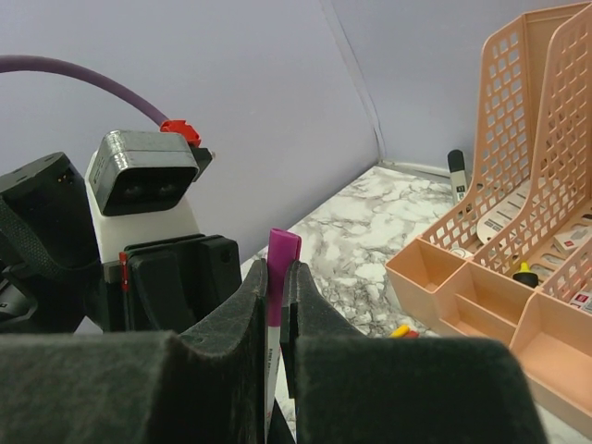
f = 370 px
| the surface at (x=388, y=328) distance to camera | 0.503 metres. |
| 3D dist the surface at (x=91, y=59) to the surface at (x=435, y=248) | 0.596 metres. |
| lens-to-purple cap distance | 0.142 metres. |
